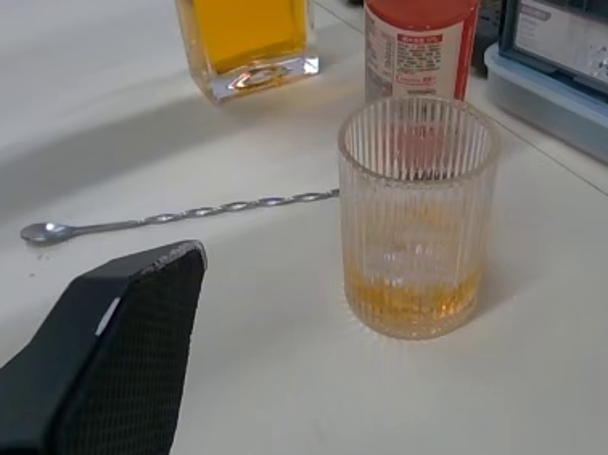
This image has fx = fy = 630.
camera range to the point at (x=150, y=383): 8.0 cm
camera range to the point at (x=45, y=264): 34.4 cm
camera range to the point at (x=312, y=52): 47.6 cm
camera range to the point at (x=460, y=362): 28.5 cm
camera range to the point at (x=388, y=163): 29.0 cm
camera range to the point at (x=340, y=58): 51.0 cm
